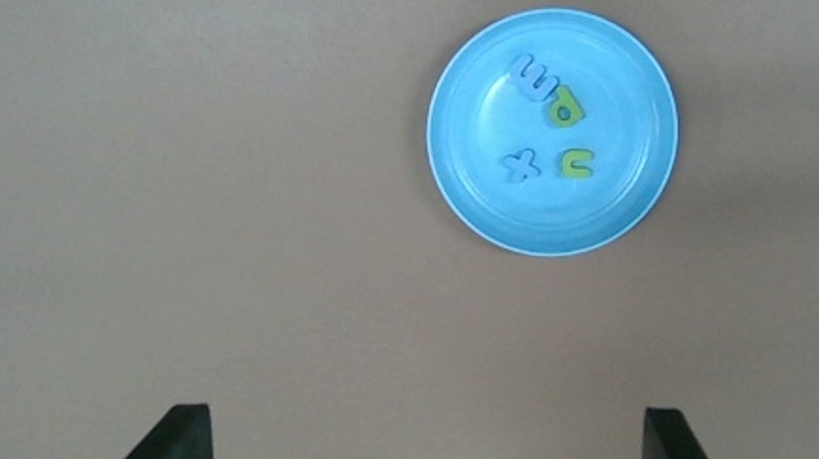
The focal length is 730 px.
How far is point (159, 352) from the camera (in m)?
0.65
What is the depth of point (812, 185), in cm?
61.0
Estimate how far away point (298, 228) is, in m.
0.63
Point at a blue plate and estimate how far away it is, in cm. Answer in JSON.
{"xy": [552, 110], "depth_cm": 59.9}
